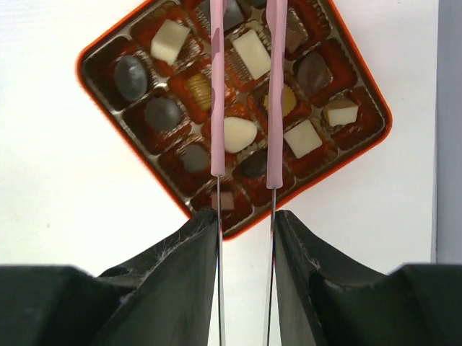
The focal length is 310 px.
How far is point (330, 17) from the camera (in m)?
0.226
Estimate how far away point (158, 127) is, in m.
0.258
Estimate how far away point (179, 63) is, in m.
0.249
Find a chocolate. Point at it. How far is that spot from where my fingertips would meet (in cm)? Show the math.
Where the fingertips would meet: at (245, 209), depth ≈ 14.9 cm
Chocolate: at (131, 75), depth ≈ 24.3 cm
Forward = object depth − fingertip depth = 24.3 − 14.9 = 9.4 cm
Right of the fingertips ≈ -9.2 cm
Down from the fingertips ≈ -9.4 cm
Straight-line distance = √(forward² + right² + down²) = √(9.4² + (-9.2)² + (-9.4)²) = 16.2 cm
